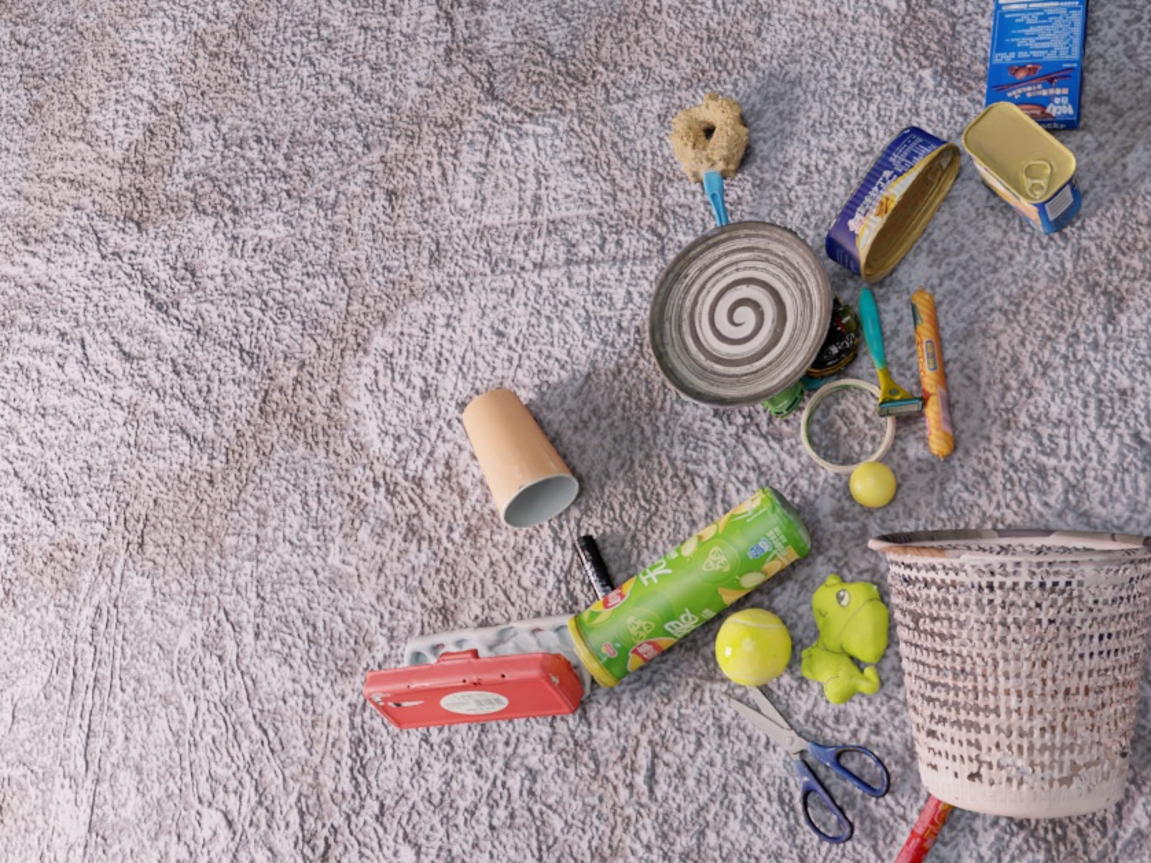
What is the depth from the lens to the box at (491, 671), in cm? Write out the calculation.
Edge pixels: (363, 696), (591, 675)
Real span parallel to the image plane ≈ 21.2 cm
Span in pixels = sqrt((591 - 363)^2 + (696 - 675)^2) = 229 px
Focal length ≈ 1260 px
Depth = focal length * real span / span in pixels = 1260 * 21.2 / 229 = 116.6 cm
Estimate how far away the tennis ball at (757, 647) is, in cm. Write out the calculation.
Edge pixels: (752, 607), (752, 686)
Real span parallel to the image plane ≈ 6.8 cm
Span in pixels = 686 - 607 = 79 px
Depth = focal length * real span / span in pixels = 1260 * 6.8 / 79 = 108.5 cm
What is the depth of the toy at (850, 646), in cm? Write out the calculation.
Edge pixels: (858, 581), (836, 704)
Real span parallel to the image plane ≈ 10.6 cm
Span in pixels = sqrt((858 - 836)^2 + (704 - 581)^2) = 125 px
Depth = focal length * real span / span in pixels = 1260 * 10.6 / 125 = 106.8 cm
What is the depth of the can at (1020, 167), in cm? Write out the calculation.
Edge pixels: (972, 120), (1079, 211)
Real span parallel to the image plane ≈ 12.3 cm
Span in pixels = sqrt((1079 - 972)^2 + (211 - 120)^2) = 140 px
Depth = focal length * real span / span in pixels = 1260 * 12.3 / 140 = 110.7 cm
